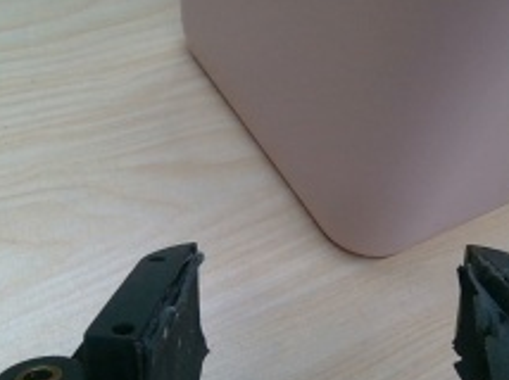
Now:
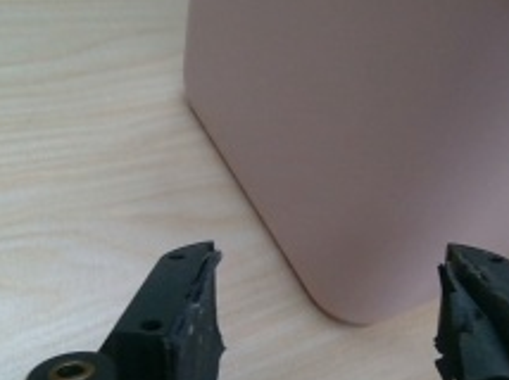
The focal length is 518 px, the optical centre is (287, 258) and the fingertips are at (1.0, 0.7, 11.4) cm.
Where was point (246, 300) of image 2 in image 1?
[257, 240]
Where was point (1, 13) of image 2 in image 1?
out of view
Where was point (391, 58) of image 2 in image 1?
out of view
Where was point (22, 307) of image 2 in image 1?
[37, 259]
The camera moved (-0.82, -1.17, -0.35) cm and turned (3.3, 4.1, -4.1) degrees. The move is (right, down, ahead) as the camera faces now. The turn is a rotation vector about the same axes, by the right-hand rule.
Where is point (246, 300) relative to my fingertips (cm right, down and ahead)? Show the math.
Same point in image 1: (257, 240)
Lens distortion: small
Corrected for the turn = (257, 240) rotated by (-3.3, -4.1, 4.1) degrees = (220, 266)
Shift in y = 266 − 300 = -34 px
Pixels from centre = 266 − 258 = 8 px
Depth = (focal length × move down − pixels from centre × move ahead) / shift = (518 × (-1.17) − 8 × (-0.35)) / (-34) = (-606.06 − (-2.8)) / (-34) = -603.26 / (-34) = 17.7 cm
Right of the camera = (x − centre x) × depth / focal length = (246 − 287) × 17.7 / 518 = -1.4 cm
Down from the camera = (y − centre y) × depth / focal length = (300 − 258) × 17.7 / 518 = 1.4 cm
Offset = (right, down, depth) − fingertips = (-1.4, 1.4, 17.7) − (1.0, 0.7, 11.4) = (-2.4, 0.7, 6.3) cm
Between the fingers? no
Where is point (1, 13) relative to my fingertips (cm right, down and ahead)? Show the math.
Same point in image 1: out of view, so can't triangulate
Estimated depth ≈ 24.0 cm
Right of the camera ≈ -13.4 cm
Down from the camera ≈ -11.5 cm
Offset = (right, down, depth) − fingertips = (-13.4, -11.5, 24.0) − (1.0, 0.7, 11.4) = (-14.4, -12.2, 12.6) cm
Between the fingers? no
